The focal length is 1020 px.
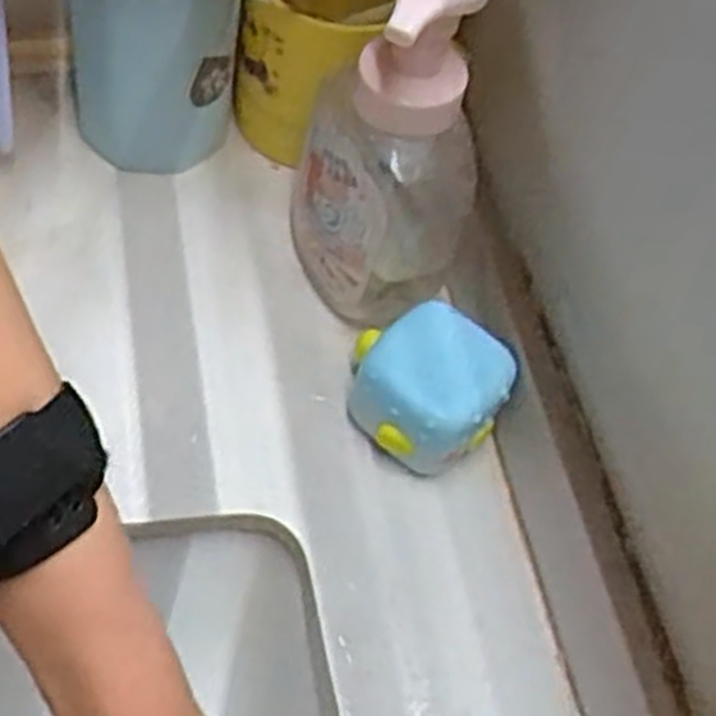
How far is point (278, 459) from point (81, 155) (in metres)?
0.195

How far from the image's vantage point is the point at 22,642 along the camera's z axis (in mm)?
272

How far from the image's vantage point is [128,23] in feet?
1.428

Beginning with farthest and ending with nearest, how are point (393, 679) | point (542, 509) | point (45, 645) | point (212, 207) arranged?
point (212, 207), point (542, 509), point (393, 679), point (45, 645)

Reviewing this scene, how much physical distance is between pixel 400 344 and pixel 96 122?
203 mm

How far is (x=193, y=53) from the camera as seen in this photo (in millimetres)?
450

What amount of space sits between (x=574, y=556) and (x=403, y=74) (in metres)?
0.203

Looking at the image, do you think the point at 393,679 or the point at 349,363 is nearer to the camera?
the point at 393,679

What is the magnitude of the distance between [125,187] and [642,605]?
0.304 m

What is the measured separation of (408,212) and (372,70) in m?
0.068

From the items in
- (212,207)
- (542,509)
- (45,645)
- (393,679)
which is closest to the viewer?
(45,645)

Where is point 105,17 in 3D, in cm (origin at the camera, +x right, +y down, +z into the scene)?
(-11.1, -15.1, 43.6)

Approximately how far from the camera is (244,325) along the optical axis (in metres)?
0.480

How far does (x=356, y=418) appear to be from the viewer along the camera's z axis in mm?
448

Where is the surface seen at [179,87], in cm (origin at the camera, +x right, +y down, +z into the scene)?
(-8.4, -12.8, 47.1)

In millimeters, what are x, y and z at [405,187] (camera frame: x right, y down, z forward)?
(19, -70, 424)

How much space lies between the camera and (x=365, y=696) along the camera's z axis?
39.3 cm

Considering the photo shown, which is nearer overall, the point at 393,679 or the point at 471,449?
the point at 393,679

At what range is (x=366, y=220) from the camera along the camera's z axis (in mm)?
431

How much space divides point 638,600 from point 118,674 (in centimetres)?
19.3

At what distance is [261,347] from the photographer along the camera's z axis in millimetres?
473

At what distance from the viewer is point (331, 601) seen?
1.341 feet

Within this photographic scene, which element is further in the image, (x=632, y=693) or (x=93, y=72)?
(x=93, y=72)
